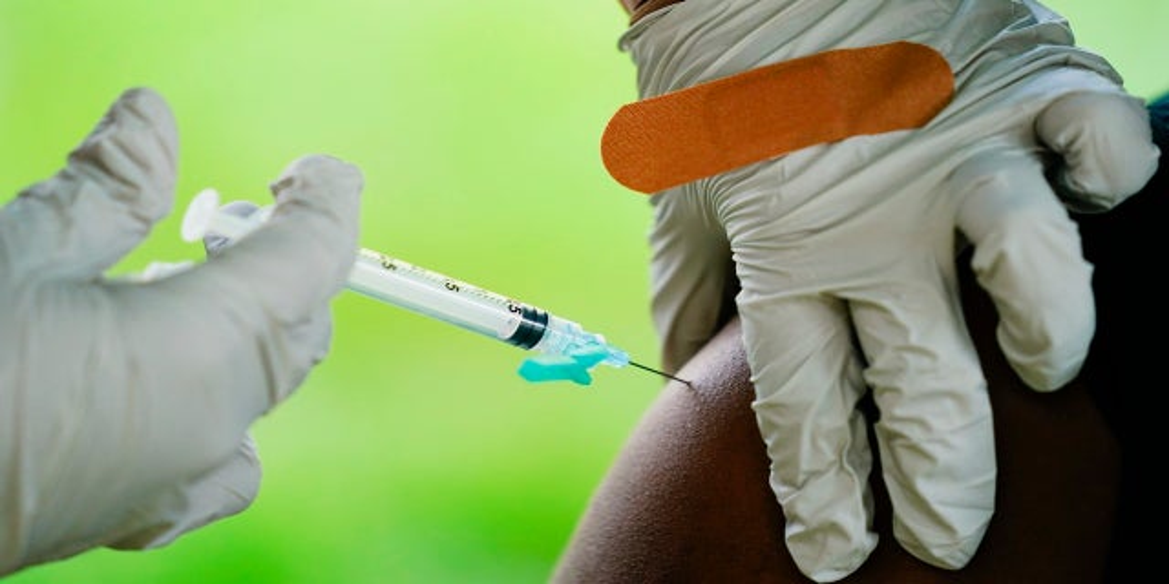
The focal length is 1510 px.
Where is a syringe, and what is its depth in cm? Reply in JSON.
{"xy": [446, 302], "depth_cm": 32.3}
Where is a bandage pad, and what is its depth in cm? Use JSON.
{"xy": [773, 112], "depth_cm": 31.0}
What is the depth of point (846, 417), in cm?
29.7
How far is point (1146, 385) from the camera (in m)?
0.277
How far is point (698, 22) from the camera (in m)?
0.324
